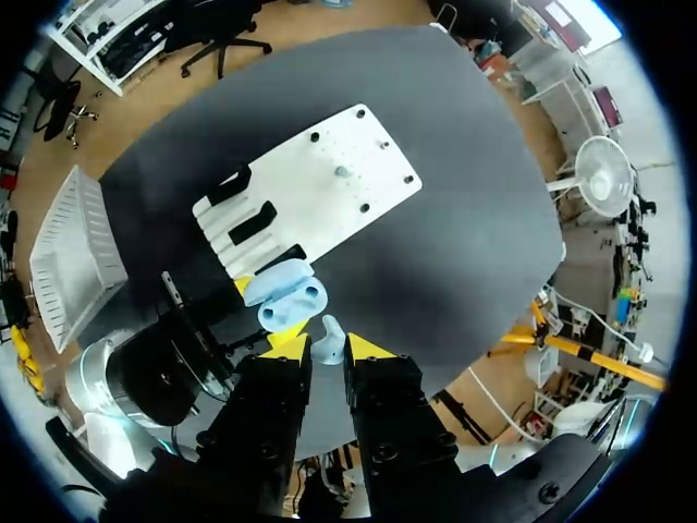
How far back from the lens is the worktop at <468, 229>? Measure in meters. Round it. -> The camera is 0.33m from the worktop at <468, 229>.
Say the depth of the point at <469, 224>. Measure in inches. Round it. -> 13in, roughly.
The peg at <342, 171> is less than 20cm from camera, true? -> no
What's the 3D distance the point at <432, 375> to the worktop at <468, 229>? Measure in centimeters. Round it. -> Roughly 26cm in a straight line.
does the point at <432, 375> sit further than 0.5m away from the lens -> no
